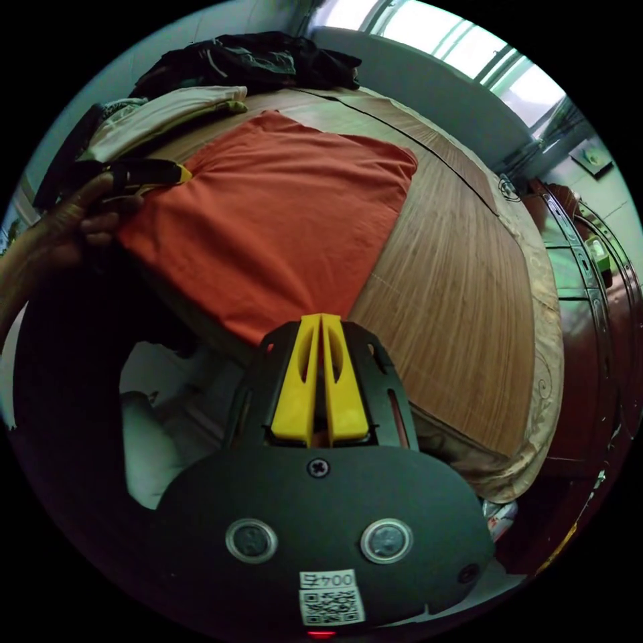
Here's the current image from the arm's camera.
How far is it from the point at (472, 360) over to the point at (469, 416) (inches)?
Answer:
approx. 4in
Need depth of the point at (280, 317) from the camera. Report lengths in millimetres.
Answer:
approx. 201mm
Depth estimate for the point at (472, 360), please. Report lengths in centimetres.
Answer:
approx. 28cm
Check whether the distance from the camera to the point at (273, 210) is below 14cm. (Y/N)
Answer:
N
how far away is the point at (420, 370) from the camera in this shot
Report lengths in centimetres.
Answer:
approx. 24cm
